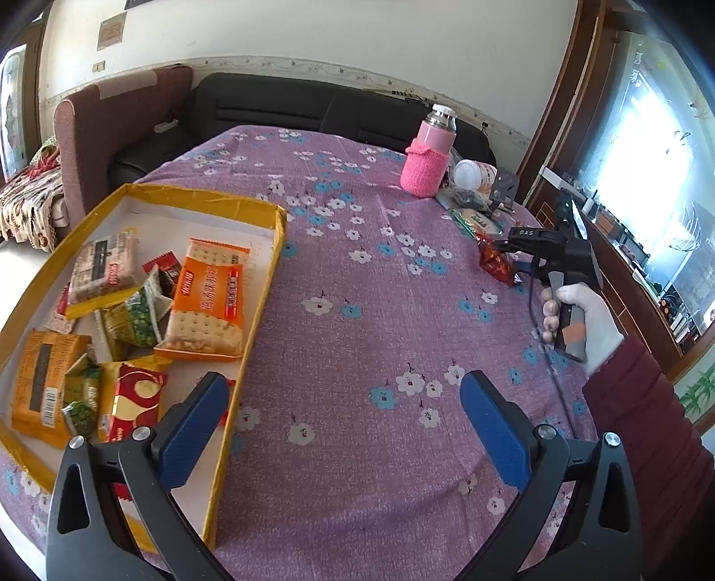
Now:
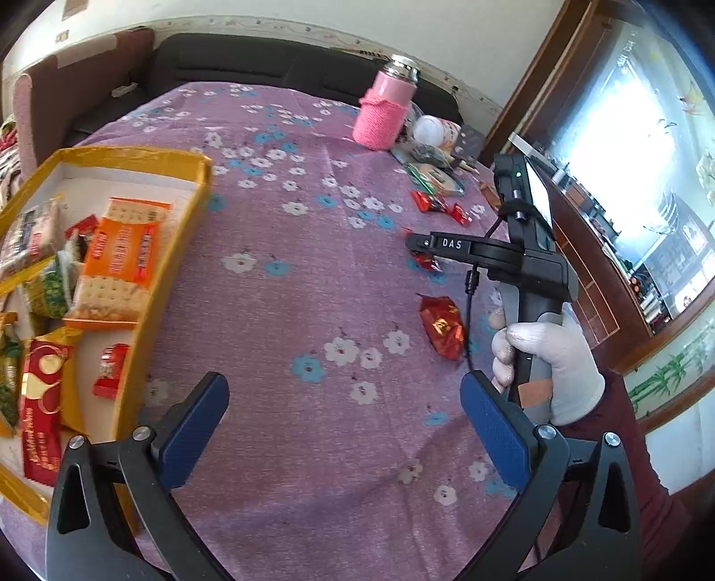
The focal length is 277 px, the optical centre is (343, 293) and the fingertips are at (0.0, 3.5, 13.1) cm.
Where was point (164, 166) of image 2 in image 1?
[237, 211]
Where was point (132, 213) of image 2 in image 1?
[214, 255]
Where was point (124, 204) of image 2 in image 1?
[205, 246]
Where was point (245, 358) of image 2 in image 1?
[328, 389]
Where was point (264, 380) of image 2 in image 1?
[346, 408]
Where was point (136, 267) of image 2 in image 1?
[226, 305]
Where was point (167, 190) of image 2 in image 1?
[241, 235]
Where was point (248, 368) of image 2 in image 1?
[332, 398]
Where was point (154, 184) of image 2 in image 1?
[226, 227]
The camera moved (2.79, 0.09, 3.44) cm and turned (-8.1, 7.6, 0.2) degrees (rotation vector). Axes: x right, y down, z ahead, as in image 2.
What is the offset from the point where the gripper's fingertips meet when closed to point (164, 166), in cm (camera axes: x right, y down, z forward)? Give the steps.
Same point in image 1: (237, 211)
Lens distortion: too large to triangulate
Depth by eye ≈ 21.6 cm
Right of the camera ≈ -18.3 cm
Down from the camera ≈ -13.0 cm
From the fingertips = (right, down, depth) − fingertips = (-18.3, -13.0, 21.6) − (0.0, 3.5, 13.1) = (-18.3, -16.5, 8.5) cm
Between the fingers? no
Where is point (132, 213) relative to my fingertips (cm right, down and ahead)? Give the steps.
Same point in image 1: (214, 255)
Lens distortion: too large to triangulate
Depth by eye ≈ 16.8 cm
Right of the camera ≈ -17.2 cm
Down from the camera ≈ -6.5 cm
From the fingertips = (right, down, depth) − fingertips = (-17.2, -6.5, 16.8) − (0.0, 3.5, 13.1) = (-17.2, -10.0, 3.7) cm
Between the fingers? no
